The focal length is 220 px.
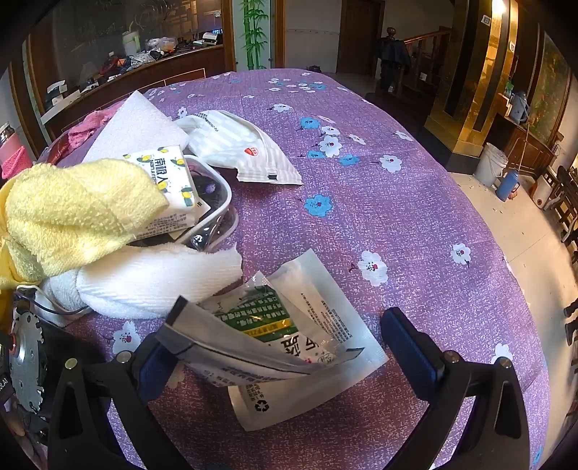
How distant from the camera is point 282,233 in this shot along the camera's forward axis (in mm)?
144

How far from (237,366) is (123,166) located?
8.9 cm

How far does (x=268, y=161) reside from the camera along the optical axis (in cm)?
13.9

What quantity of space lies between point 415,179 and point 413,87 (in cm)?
300.7

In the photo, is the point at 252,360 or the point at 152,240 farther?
the point at 152,240

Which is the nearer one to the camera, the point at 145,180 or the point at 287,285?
the point at 145,180

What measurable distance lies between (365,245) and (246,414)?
120 millimetres

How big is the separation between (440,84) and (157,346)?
7.424 ft

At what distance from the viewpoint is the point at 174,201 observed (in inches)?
3.84

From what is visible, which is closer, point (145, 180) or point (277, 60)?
point (145, 180)

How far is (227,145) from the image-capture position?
14.4 centimetres

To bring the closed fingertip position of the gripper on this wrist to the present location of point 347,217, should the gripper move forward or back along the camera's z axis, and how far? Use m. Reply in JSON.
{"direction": "forward", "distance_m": 0.023}

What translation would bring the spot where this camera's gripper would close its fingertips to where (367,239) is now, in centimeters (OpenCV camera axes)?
(5.2, -3.9, 1.2)

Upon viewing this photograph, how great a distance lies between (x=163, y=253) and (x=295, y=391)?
3.59 inches

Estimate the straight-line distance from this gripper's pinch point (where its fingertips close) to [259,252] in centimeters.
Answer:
3.6

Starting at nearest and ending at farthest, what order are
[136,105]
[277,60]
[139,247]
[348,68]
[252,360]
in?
1. [252,360]
2. [139,247]
3. [136,105]
4. [277,60]
5. [348,68]

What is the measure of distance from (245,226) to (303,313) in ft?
0.235

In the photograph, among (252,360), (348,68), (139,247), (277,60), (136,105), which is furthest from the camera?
(348,68)

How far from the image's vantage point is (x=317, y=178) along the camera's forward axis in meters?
0.177

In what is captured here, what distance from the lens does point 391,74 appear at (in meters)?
2.007

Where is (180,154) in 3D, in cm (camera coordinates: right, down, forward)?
(-6.5, -5.3, 11.5)

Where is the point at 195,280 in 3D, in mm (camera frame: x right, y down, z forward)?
(-45, 18, 101)

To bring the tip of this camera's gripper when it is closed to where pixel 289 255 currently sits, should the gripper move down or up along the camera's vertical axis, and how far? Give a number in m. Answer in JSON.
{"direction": "up", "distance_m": 0.029}

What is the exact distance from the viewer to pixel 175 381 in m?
0.086

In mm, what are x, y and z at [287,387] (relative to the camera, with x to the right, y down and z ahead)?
(-1, 64, 85)

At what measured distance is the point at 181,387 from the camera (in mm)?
85

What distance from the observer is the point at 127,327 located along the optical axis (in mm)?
101
